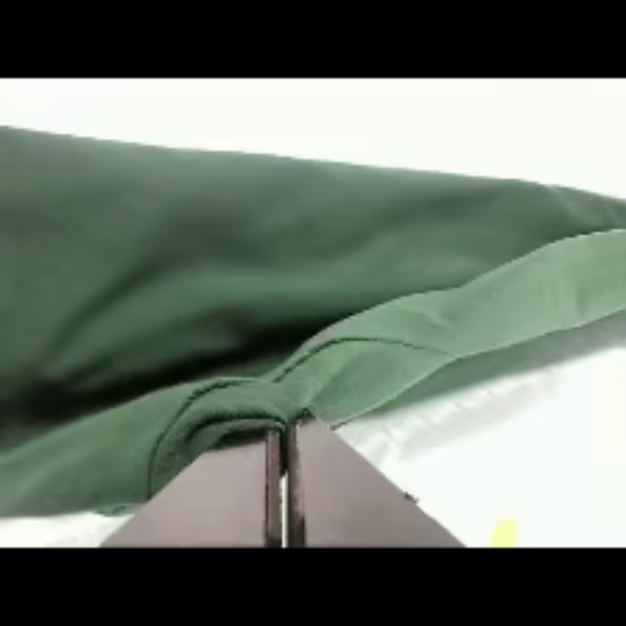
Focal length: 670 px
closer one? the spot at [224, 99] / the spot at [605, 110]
the spot at [224, 99]
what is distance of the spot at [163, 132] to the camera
0.336m
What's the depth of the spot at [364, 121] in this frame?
0.412m
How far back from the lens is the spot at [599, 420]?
0.577m
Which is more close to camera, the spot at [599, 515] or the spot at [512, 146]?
the spot at [512, 146]
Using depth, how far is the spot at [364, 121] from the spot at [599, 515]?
0.407m
